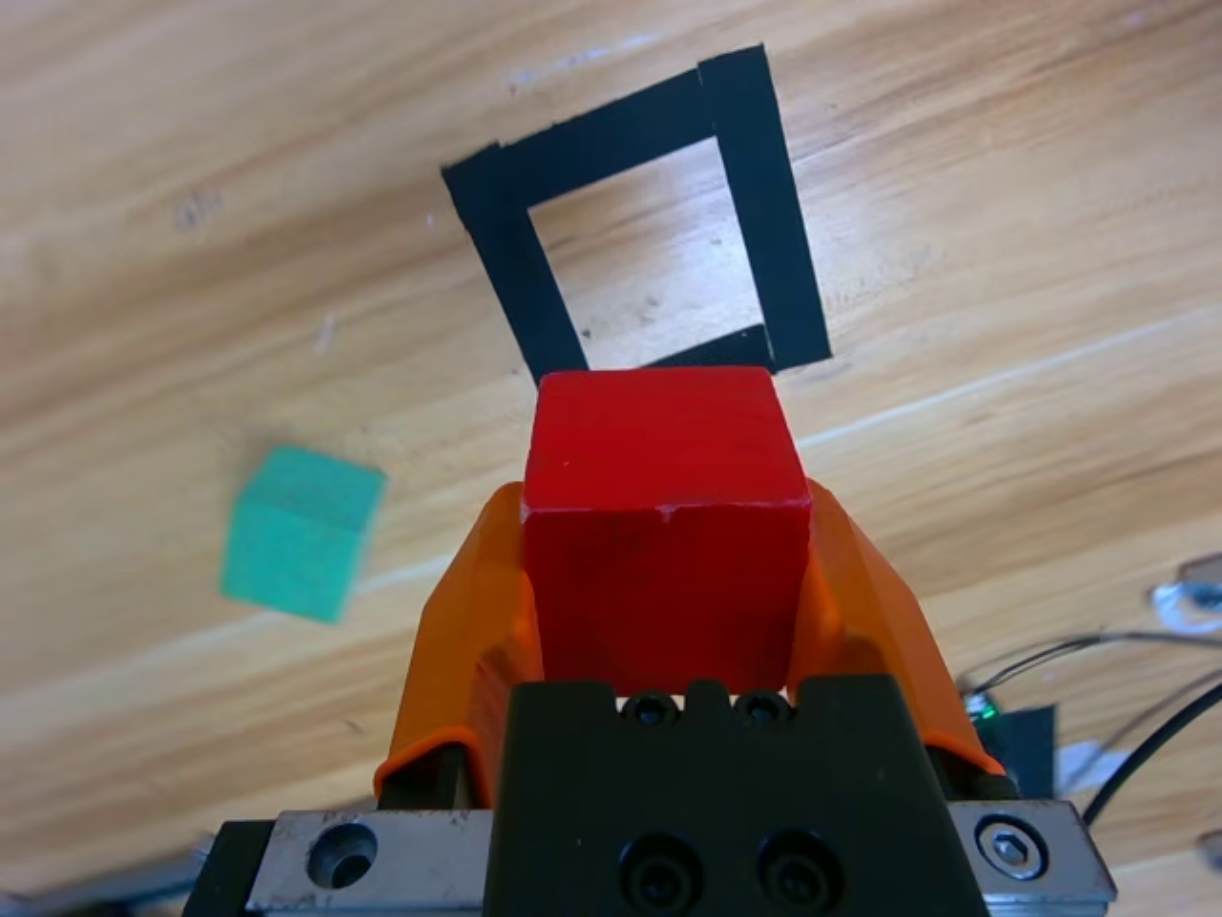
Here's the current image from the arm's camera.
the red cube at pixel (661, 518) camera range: 10.6 centimeters
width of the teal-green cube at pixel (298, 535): 4.2 centimeters
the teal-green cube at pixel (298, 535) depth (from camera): 24.1 centimeters
